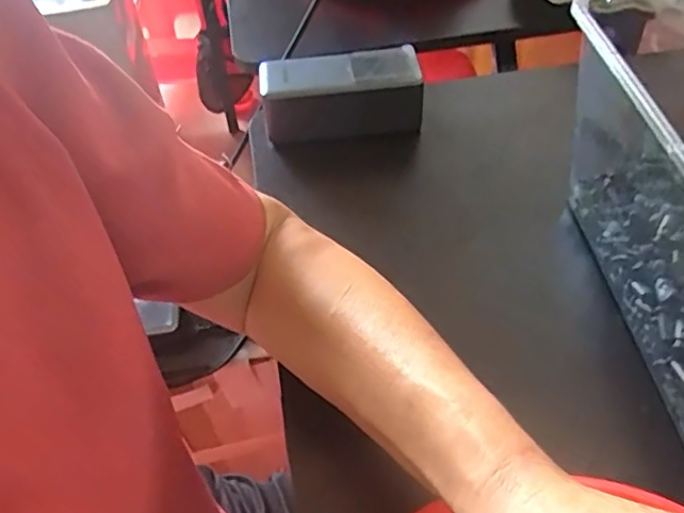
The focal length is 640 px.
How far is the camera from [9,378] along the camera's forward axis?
217 mm

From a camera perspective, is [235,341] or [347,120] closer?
[347,120]

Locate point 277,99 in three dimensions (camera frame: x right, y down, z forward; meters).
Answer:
(-0.051, -0.125, 0.504)

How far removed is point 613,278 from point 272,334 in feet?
0.722

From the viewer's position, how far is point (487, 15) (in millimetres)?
840

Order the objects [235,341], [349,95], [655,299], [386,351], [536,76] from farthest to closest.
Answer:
[235,341]
[536,76]
[349,95]
[655,299]
[386,351]

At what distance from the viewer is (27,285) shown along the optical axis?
231 millimetres

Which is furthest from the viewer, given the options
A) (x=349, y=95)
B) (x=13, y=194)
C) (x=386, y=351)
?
(x=349, y=95)

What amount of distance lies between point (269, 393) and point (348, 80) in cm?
44.0

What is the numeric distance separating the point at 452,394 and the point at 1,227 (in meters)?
0.176

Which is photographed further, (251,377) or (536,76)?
(251,377)

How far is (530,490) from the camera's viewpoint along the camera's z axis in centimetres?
20.0

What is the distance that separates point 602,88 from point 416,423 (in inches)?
9.20

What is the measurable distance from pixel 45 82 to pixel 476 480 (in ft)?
0.703

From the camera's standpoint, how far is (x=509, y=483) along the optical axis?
0.205 m

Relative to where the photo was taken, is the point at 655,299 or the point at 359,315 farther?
the point at 655,299

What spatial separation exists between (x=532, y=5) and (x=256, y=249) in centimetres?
47.5

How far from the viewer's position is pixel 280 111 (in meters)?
0.508

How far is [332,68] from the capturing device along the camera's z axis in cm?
52.3

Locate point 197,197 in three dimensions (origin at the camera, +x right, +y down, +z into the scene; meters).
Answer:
(-0.071, -0.029, 0.311)

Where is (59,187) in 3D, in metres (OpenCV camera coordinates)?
(-0.109, -0.027, 0.245)

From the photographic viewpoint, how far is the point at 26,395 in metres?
0.221

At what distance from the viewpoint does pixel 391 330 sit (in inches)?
11.08
